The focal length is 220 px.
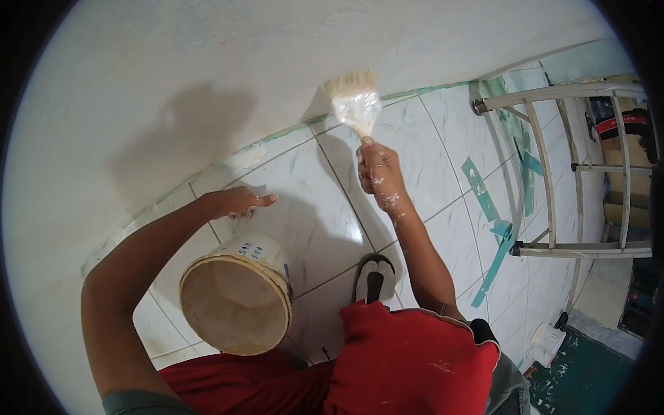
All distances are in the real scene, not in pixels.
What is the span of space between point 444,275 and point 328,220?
0.263m

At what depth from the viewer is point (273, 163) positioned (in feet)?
1.446

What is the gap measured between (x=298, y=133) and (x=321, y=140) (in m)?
0.053

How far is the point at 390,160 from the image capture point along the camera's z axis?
31.4 centimetres

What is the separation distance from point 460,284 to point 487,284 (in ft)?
0.497

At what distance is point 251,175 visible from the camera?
43.4cm

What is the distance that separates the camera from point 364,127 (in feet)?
1.015

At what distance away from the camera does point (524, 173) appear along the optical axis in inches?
22.65

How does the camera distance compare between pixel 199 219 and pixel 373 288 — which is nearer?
pixel 199 219

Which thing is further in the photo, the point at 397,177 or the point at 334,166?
the point at 334,166

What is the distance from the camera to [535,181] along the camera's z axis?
0.592 metres

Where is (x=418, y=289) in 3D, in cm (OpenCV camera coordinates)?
(15.5, 14.7, 34.7)

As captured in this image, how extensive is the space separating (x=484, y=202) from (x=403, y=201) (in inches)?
16.68

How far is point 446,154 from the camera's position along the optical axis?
1.660 ft

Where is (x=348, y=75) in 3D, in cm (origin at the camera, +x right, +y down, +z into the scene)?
(2.3, -19.2, 27.4)

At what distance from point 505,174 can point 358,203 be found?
0.546m

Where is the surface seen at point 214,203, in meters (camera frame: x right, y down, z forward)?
(-0.181, -0.007, 0.300)

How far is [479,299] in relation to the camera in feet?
1.919

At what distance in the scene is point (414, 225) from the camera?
31.9cm

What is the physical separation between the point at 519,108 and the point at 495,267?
2.094 feet
